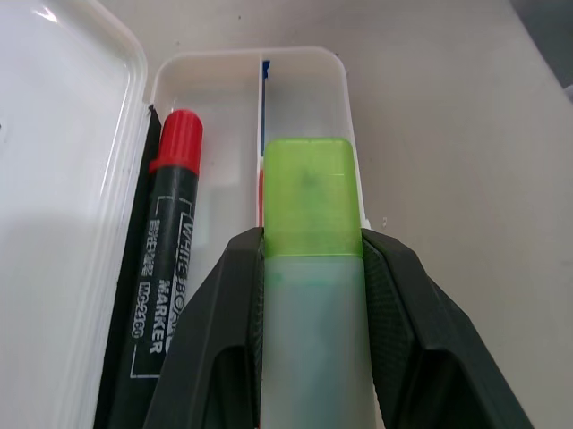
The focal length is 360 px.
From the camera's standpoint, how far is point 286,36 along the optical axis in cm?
19.5

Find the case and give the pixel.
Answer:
[340, 108]

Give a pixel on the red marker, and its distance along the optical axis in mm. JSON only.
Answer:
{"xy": [166, 232], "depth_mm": 128}

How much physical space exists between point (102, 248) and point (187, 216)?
3.2 cm

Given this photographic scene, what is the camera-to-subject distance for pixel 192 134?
153mm

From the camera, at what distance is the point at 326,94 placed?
0.574 ft

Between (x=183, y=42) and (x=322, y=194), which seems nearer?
(x=322, y=194)

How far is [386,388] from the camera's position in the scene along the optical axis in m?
0.07

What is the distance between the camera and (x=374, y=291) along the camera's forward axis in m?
0.08

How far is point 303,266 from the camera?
0.293 ft

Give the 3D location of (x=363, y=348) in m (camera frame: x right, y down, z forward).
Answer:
(0.018, 0.031, 0.082)

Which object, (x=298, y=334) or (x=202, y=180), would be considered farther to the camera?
(x=202, y=180)

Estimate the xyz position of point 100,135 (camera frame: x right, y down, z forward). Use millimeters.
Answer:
(-72, -32, 137)

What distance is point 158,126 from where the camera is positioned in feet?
0.52

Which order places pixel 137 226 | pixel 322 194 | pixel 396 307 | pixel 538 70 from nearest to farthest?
pixel 396 307 → pixel 322 194 → pixel 137 226 → pixel 538 70

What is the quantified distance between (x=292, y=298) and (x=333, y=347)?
0.01m

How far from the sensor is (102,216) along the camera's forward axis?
0.13 m

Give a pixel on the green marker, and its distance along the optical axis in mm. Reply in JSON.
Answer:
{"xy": [312, 268], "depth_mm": 89}

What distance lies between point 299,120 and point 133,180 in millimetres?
80

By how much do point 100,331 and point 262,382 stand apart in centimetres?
6.6
